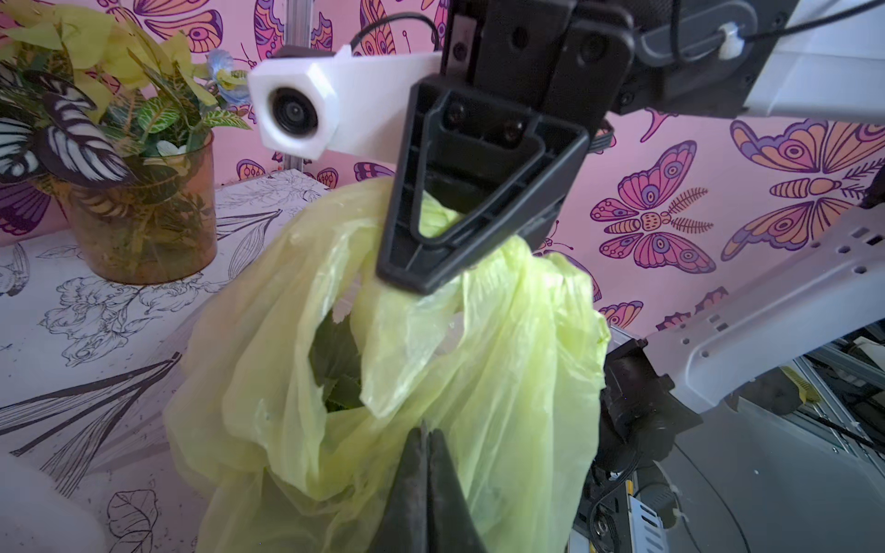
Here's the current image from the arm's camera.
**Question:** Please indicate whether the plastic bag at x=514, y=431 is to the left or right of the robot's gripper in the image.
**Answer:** right

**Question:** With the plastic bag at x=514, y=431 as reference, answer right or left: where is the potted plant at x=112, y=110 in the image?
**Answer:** left

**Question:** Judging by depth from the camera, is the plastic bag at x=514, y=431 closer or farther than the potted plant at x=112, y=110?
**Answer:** closer

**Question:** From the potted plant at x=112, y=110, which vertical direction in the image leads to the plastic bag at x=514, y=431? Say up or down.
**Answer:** down

